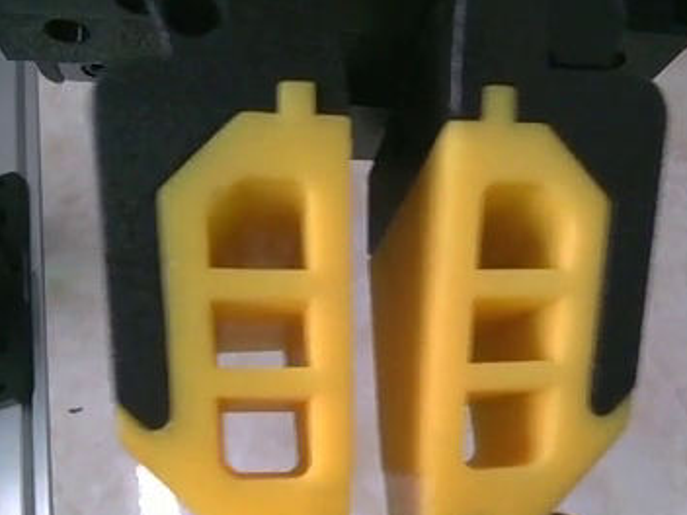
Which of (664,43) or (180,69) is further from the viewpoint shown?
(664,43)

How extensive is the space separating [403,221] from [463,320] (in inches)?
0.97

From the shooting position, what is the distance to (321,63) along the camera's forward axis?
0.086 meters

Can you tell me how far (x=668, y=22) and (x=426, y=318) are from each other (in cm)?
6.2

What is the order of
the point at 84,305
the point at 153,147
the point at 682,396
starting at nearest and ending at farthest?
the point at 153,147, the point at 682,396, the point at 84,305

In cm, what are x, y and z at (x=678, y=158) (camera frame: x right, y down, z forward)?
(23.2, -6.8, 52.5)

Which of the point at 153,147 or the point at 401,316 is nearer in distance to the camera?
the point at 153,147

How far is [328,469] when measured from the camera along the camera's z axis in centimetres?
8.9

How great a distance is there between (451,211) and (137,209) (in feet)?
0.112

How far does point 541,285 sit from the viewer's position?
9.0 cm

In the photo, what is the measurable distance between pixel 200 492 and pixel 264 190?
1.38 inches

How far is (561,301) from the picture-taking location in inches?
3.56

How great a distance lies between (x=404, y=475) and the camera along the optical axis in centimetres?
10.0

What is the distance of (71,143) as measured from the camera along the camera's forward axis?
646 mm

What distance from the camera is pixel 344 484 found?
9.0cm

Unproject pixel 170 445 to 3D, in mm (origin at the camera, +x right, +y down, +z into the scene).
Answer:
(-19, 21, 85)

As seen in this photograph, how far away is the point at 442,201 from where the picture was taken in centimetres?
8.8

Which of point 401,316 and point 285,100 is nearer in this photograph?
point 285,100

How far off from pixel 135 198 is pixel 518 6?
0.047 metres

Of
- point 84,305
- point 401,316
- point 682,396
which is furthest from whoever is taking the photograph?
point 84,305

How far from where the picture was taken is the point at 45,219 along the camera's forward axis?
60.9cm

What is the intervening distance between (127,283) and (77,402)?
18.63 inches

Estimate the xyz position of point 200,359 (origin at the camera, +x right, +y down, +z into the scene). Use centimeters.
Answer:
(-1.6, 1.1, 8.5)
